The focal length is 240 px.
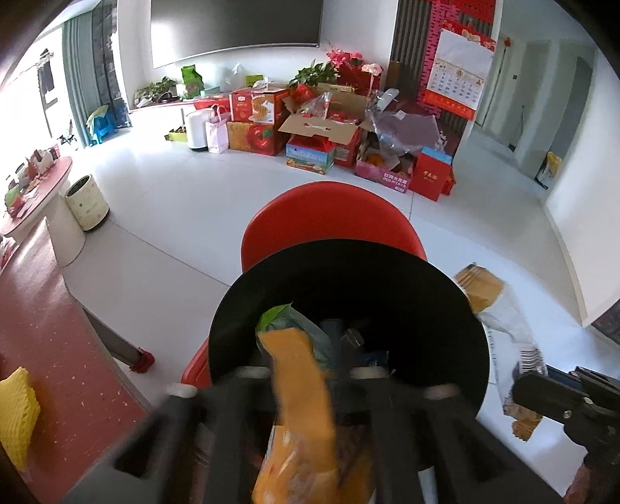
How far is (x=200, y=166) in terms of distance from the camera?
1301mm

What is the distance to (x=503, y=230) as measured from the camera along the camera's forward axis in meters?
1.10

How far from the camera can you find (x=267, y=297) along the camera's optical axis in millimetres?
232

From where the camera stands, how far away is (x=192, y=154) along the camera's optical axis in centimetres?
140.2

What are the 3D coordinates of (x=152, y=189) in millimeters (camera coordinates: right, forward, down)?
(-959, 1161, -460)

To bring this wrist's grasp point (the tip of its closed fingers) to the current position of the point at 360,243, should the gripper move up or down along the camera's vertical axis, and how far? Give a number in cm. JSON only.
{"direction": "up", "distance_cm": 5.6}

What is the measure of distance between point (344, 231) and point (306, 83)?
132.8 cm

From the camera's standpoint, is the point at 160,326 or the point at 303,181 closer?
the point at 160,326

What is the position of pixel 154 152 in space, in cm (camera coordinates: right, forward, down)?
(-127.6, 147.8, -92.2)

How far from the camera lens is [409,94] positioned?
113.4cm

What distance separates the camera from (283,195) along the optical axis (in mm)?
317

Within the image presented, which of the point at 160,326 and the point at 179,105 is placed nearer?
the point at 160,326

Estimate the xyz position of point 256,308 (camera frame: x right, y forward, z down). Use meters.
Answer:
(-0.054, 0.225, 0.040)

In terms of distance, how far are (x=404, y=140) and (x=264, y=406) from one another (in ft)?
4.68

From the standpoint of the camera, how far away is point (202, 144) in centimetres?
138.4

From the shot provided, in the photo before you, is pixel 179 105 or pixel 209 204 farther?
pixel 179 105

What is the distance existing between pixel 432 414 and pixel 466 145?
9.445 ft

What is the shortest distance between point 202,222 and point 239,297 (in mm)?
932

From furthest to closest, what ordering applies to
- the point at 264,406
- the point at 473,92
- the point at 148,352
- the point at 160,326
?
the point at 473,92
the point at 160,326
the point at 148,352
the point at 264,406

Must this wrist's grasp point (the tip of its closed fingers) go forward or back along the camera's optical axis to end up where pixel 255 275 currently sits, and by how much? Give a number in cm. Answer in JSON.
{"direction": "forward", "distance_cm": 7.9}

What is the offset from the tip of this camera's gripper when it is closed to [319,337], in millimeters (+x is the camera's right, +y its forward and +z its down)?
(9, 126, 44)

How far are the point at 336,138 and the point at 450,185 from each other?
28.32 inches

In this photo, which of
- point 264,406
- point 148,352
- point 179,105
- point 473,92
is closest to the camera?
point 264,406

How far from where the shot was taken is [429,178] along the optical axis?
3.643 feet

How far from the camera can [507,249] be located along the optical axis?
3.272 feet

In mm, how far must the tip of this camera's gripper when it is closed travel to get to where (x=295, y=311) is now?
122

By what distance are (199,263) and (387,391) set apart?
916mm
